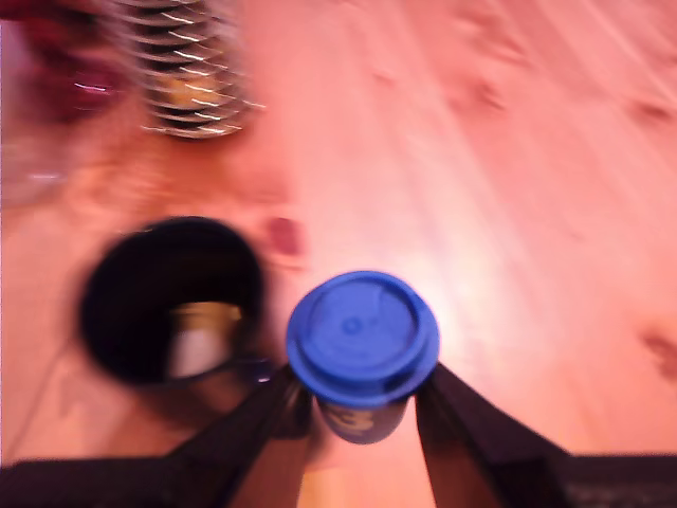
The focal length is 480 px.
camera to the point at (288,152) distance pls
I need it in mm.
380mm
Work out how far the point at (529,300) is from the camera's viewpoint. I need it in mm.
300mm
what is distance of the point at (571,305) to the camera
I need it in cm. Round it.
30cm
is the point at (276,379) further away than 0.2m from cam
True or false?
False
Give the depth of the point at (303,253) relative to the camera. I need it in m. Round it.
0.32m
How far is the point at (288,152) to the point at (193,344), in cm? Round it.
19cm
